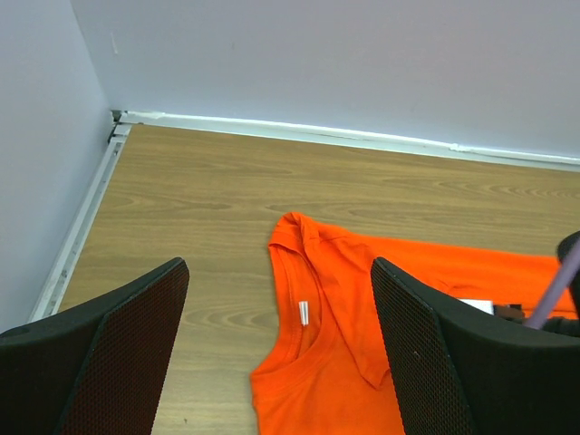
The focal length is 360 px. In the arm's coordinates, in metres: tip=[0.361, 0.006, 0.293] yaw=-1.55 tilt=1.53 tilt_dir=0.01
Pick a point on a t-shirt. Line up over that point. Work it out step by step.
T-shirt: at (323, 381)
Going straight down, the gripper lands at: (255, 393)
Gap right in the picture ~ 0.072 m
Gap up in the picture ~ 0.014 m
Picture right, in the arm's axes = (cos(yaw), sin(yaw)) = (cos(-1.55), sin(-1.55)) = (0.021, -1.000)
Picture up, in the arm's axes = (-sin(yaw), cos(yaw)) = (1.000, 0.021)
Move = gap right * picture right + gap up * picture up = 0.072 * (0.021, -1.000) + 0.014 * (1.000, 0.021) = (0.016, -0.072) m
Goal = tip + move = (0.361, 0.006) + (0.016, -0.072) = (0.377, -0.066) m
Length of the move = sqrt(0.016**2 + (-0.072)**2) = 0.074 m
Lined up before the move (within 0.02 m)? 0.074 >= 0.02, so no
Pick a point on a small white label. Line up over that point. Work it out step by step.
Small white label: at (303, 304)
Going straight down, the gripper lands at: (255, 393)
Gap right in the picture ~ 0.048 m
Gap up in the picture ~ 0.090 m
Picture right, in the arm's axes = (cos(yaw), sin(yaw)) = (cos(-1.55), sin(-1.55)) = (0.021, -1.000)
Picture up, in the arm's axes = (-sin(yaw), cos(yaw)) = (1.000, 0.021)
Move = gap right * picture right + gap up * picture up = 0.048 * (0.021, -1.000) + 0.090 * (1.000, 0.021) = (0.091, -0.046) m
Goal = tip + move = (0.361, 0.006) + (0.091, -0.046) = (0.452, -0.040) m
Length of the move = sqrt(0.091**2 + (-0.046)**2) = 0.102 m
Lined up before the move (within 0.02 m)? 0.102 >= 0.02, so no
